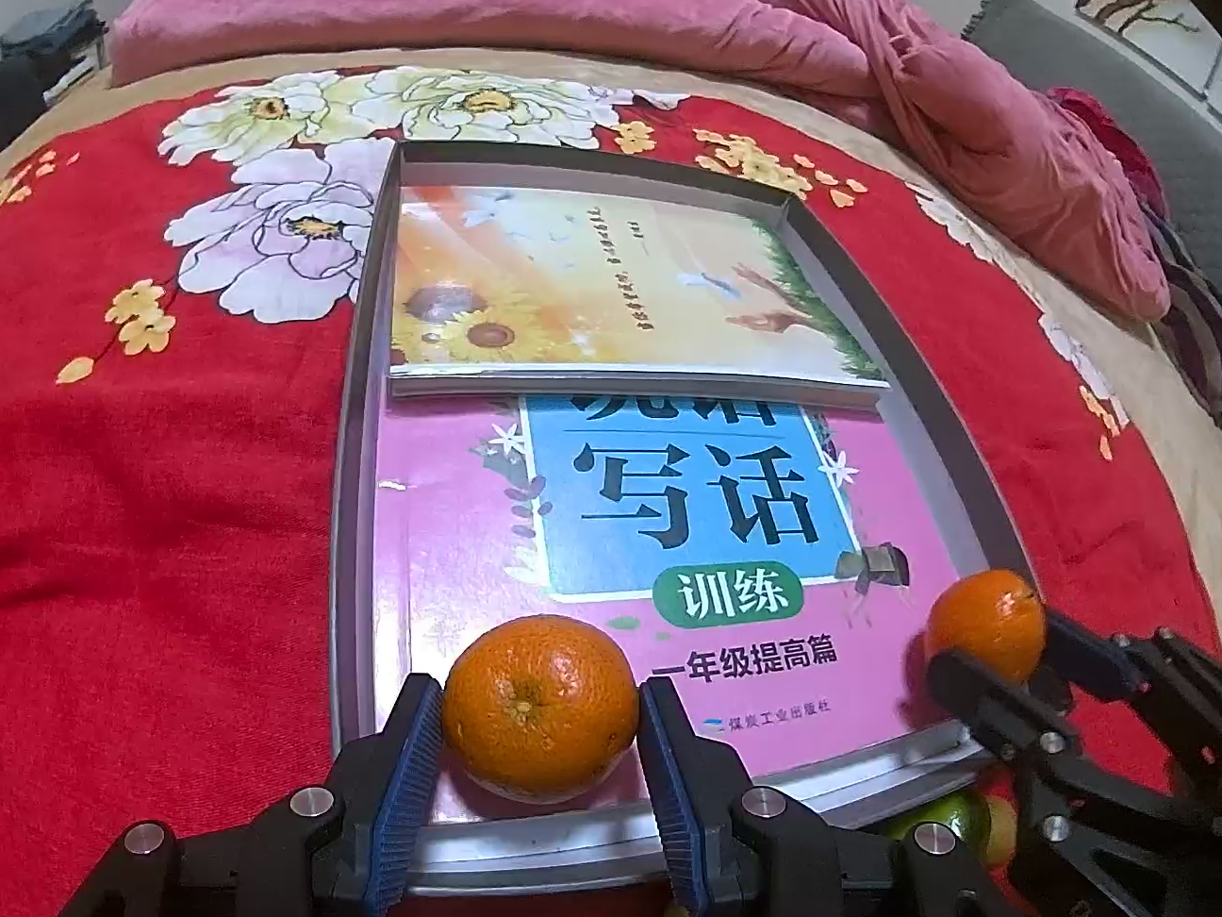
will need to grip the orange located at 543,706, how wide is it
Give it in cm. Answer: 3.9 centimetres or so.
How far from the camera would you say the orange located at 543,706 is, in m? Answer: 0.105 metres or so.
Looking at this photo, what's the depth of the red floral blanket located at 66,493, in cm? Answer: 14.6 centimetres.
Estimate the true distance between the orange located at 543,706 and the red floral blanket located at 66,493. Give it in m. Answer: Looks like 0.171 metres.
